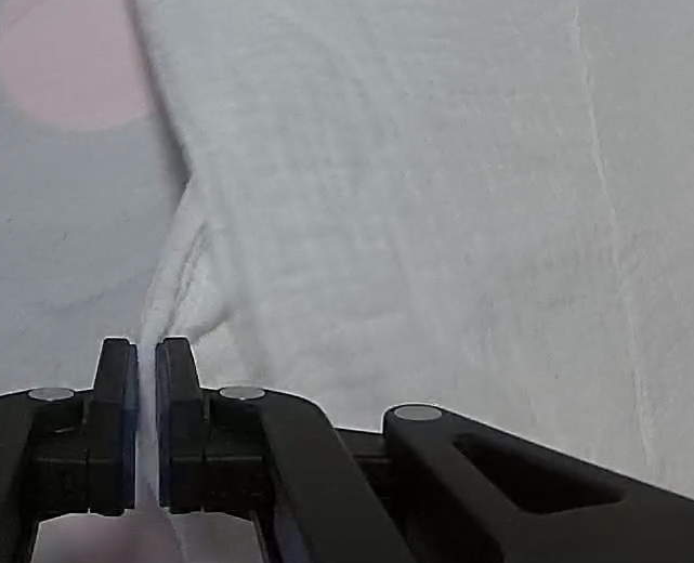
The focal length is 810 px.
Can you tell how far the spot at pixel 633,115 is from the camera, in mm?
Its depth is about 297 mm.

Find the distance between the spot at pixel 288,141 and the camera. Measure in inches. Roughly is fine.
Its depth is about 10 in.

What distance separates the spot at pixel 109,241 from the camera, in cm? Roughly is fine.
Somewhere near 24 cm.

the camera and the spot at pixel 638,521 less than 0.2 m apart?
Yes.

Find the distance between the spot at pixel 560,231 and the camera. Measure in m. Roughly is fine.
That's 0.28 m.

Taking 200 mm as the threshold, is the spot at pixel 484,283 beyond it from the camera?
Yes.

